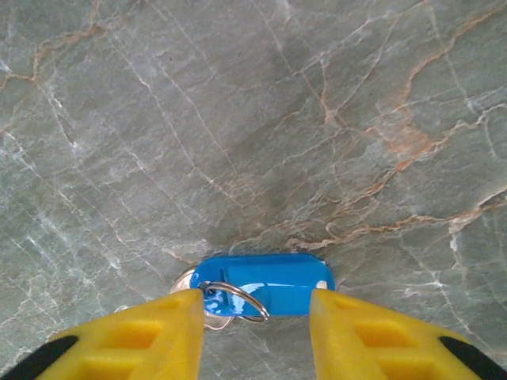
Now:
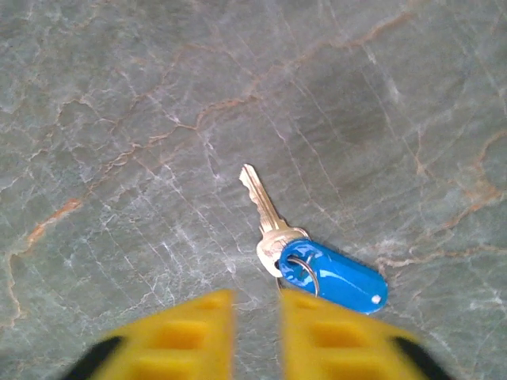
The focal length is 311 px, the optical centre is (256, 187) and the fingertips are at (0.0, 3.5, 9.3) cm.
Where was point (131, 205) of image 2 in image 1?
out of view
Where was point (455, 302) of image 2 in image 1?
[387, 289]
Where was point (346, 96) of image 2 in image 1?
[220, 15]
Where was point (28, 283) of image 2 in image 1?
out of view
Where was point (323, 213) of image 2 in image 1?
[213, 185]
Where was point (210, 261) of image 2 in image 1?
[88, 256]
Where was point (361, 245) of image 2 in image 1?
[266, 224]
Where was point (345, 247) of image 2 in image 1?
[247, 228]
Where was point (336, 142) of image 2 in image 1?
[215, 86]
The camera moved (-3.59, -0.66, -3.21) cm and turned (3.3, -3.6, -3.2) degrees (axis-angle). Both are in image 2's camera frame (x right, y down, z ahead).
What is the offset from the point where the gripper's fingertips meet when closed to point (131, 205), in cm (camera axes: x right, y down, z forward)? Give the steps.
In image 1: out of view, so can't triangulate
Depth by eye ≈ 15.6 cm
Right of the camera = (x − centre x) × depth / focal length = (131 − 256) × 15.6 / 311 = -6.3 cm
Down from the camera = (y − centre y) × depth / focal length = (205 − 187) × 15.6 / 311 = 0.9 cm
From the fingertips = (right, down, depth) − fingertips = (-6.3, 0.9, 15.6) − (0.0, 3.5, 9.3) = (-6.3, -2.6, 6.3) cm
Between the fingers? no
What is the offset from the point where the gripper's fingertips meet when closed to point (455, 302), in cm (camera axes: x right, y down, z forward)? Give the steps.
In image 1: (387, 289)
Lens distortion: small
Corrected for the turn = (387, 289) rotated by (-3.3, 3.6, 3.2) degrees = (407, 321)
Parallax in x = 407 − 455 = -48 px
Pixels from centre = 407 − 256 = 151 px
Depth = (focal length × move right − pixels from centre × move ahead) / parallax = (311 × (-3.59) − 151 × (-3.21)) / (-48) = (-1116.49 − (-484.71)) / (-48) = -631.78 / (-48) = 13.2 cm
Right of the camera ≈ 8.6 cm
Down from the camera ≈ 5.0 cm
From the fingertips = (right, down, depth) − fingertips = (8.6, 5.0, 13.2) − (0.0, 3.5, 9.3) = (8.6, 1.5, 3.9) cm
Between the fingers? no
